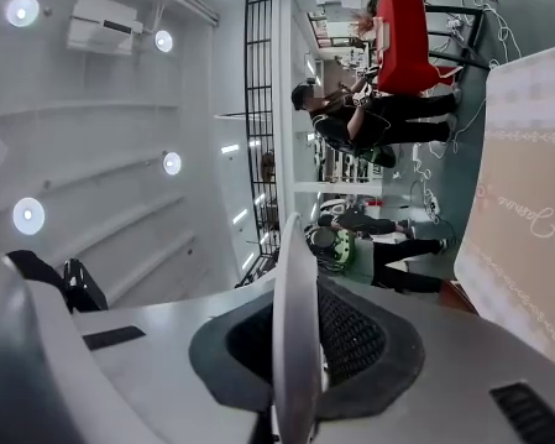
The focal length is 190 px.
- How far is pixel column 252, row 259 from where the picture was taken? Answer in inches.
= 276.6
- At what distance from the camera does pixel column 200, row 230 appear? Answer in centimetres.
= 600.0
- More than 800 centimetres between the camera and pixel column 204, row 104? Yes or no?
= No.
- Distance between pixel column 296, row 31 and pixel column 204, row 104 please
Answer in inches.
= 129.3
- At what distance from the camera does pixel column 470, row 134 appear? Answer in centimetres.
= 86.7
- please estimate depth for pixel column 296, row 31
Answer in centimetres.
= 328.2
